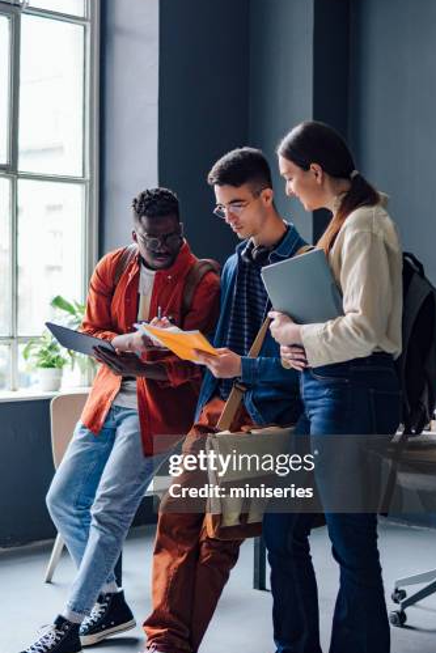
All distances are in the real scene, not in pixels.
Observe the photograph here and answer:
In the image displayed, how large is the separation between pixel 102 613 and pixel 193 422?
0.79 m

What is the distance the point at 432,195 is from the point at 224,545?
3069mm

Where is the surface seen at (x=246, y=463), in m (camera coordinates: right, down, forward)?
(0.08, 0.38, 3.03)

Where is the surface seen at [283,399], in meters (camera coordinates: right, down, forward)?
(0.19, 0.21, 3.11)

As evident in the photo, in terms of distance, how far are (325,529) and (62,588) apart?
1735mm

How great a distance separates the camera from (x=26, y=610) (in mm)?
4141

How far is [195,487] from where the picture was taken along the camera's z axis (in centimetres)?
318

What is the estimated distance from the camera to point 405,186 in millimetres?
5849

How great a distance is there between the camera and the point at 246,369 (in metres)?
3.06

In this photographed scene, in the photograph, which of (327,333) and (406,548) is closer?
(327,333)

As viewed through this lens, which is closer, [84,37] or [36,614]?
[36,614]

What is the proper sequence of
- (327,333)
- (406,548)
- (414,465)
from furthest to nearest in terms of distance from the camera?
(406,548) → (414,465) → (327,333)

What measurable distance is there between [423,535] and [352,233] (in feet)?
10.3

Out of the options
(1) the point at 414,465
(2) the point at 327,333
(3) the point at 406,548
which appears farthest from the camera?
(3) the point at 406,548

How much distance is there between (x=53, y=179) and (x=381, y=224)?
324 centimetres

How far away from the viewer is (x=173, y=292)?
11.7ft

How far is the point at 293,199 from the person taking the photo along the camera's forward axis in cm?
600

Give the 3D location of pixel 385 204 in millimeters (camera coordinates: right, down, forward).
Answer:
(450, -327, 2926)

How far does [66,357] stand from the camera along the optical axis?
5660 millimetres

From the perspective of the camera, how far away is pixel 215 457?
3002mm

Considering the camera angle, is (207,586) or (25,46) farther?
(25,46)

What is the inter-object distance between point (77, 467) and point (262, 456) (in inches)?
33.1

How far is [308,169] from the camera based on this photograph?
2.96m
